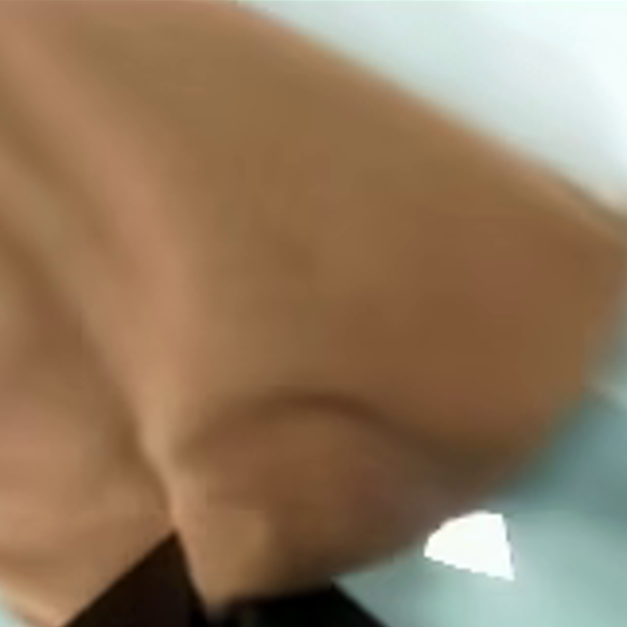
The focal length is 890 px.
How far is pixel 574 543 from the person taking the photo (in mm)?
147

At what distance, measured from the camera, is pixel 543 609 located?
0.155 m

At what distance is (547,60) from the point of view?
0.121 metres

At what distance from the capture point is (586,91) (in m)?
0.119

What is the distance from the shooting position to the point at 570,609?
0.152 metres

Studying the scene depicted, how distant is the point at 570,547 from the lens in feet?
0.483

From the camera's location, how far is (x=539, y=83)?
0.401 ft

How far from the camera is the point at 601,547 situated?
14.4cm

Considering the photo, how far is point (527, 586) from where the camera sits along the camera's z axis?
0.155 m
